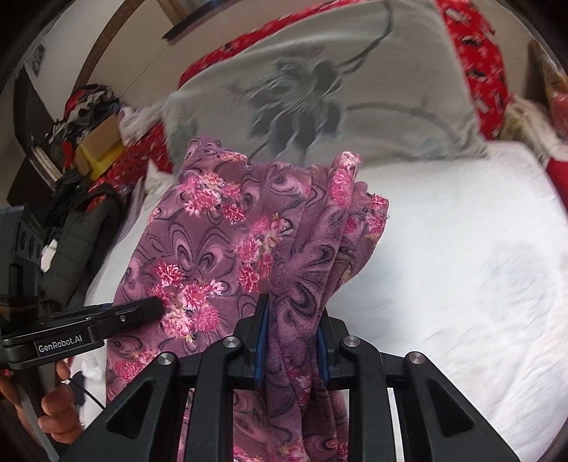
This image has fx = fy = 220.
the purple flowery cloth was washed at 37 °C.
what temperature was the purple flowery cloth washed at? it was washed at 37 °C.
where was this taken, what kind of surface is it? on a white bed
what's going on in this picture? a black gripper is holding up a bunched purple cloth with pink flowers over a bed, with a pillow behind it.
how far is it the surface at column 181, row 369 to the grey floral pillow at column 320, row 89 13 inches
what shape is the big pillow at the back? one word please rectangular
